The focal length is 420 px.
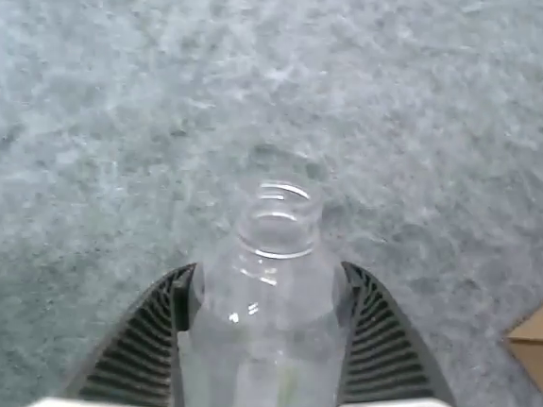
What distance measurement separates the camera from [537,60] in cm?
26.2

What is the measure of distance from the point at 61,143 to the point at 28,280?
66 millimetres

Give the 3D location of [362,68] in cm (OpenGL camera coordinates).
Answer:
(5.2, 7.7, -24.4)

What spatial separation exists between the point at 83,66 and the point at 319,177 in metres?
0.133

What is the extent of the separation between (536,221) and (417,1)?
0.150m

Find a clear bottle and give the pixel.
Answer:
[266,301]

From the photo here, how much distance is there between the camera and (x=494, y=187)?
0.229 meters

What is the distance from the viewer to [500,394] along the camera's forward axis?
19.4 cm

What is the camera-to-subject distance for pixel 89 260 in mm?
193

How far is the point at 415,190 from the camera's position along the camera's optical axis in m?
0.223

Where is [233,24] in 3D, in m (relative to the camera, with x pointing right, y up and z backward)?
(-0.021, 0.101, -0.242)

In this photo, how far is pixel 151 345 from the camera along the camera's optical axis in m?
0.095

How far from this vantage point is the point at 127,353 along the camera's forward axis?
9.1 cm

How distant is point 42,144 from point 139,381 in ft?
0.524

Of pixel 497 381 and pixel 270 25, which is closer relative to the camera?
pixel 497 381

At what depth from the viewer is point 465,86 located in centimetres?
24.9
